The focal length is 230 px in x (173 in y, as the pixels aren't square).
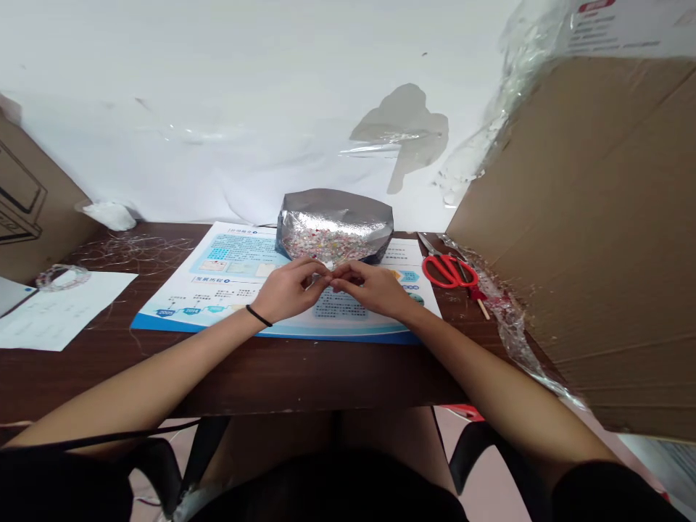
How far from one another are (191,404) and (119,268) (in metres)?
0.306

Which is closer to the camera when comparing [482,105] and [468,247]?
[482,105]

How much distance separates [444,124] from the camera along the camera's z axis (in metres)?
0.329

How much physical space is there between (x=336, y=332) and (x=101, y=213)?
0.489 meters

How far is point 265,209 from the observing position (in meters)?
0.430

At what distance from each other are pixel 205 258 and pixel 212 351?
0.753 feet

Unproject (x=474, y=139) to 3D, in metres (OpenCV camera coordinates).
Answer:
(0.189, -0.240, 0.348)

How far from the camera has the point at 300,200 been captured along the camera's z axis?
1.415ft

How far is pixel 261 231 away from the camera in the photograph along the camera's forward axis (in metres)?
0.478

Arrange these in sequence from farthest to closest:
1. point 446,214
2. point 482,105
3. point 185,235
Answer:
1. point 446,214
2. point 185,235
3. point 482,105

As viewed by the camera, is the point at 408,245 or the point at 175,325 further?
the point at 408,245

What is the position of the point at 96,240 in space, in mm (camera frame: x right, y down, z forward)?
(-450, -49, 410)

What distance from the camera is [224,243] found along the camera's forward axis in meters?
0.430

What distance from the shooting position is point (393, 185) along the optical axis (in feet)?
1.376

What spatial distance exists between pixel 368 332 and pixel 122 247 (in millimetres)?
460

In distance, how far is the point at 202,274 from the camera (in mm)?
374

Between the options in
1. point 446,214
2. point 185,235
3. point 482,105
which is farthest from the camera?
point 446,214

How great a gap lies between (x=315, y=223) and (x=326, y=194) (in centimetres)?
8.0

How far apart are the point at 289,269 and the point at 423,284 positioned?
237mm

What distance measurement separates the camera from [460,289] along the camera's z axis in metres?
0.404

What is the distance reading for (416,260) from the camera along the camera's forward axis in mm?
447

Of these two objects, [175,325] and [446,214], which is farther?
[446,214]

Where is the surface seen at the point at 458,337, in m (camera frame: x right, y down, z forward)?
(0.124, 0.114, 0.259)
